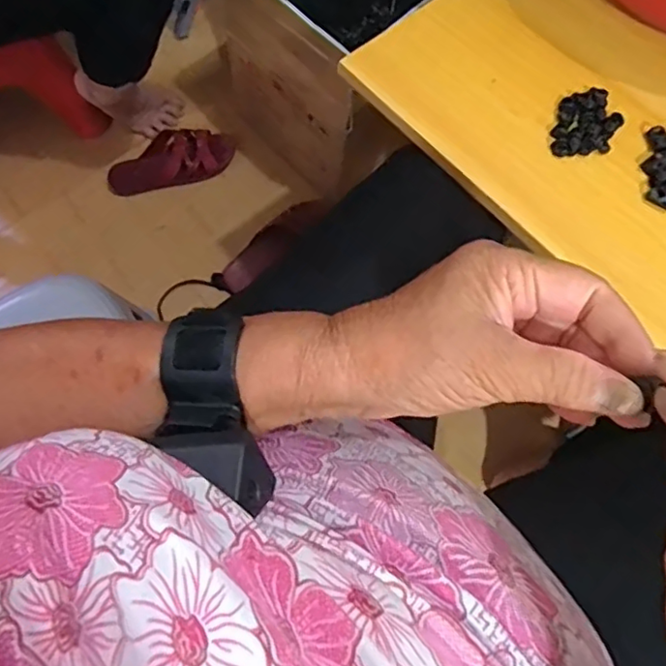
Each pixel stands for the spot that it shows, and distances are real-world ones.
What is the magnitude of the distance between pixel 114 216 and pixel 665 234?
32.59 inches

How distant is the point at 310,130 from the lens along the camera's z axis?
897mm

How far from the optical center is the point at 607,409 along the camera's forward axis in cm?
25.0

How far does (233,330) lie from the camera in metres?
0.27

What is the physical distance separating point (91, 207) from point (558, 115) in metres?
0.77

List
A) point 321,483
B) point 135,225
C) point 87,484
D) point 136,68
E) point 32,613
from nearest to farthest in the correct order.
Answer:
point 32,613 < point 87,484 < point 321,483 < point 136,68 < point 135,225

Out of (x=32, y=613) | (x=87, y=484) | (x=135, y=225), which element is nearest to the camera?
(x=32, y=613)

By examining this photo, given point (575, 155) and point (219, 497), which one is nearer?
point (219, 497)

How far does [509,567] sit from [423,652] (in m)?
0.08

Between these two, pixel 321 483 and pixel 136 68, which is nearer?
pixel 321 483

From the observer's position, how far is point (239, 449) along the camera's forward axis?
0.25 m

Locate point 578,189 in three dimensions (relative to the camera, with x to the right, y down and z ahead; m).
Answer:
(0.193, -0.118, 0.488)

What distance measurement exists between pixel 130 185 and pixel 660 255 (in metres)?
0.82

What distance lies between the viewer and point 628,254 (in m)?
0.47

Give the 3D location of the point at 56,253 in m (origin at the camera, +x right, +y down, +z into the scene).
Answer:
(-0.483, -0.138, 0.965)

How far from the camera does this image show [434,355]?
0.24m

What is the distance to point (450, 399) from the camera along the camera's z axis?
0.830 feet

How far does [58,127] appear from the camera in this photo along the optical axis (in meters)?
0.97

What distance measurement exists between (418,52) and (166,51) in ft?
2.72

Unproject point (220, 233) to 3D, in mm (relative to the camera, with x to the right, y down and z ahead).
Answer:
(-204, -179, 1024)

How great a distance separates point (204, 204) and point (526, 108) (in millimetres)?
648

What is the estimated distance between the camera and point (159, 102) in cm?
105.7

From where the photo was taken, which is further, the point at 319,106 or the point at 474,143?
the point at 319,106
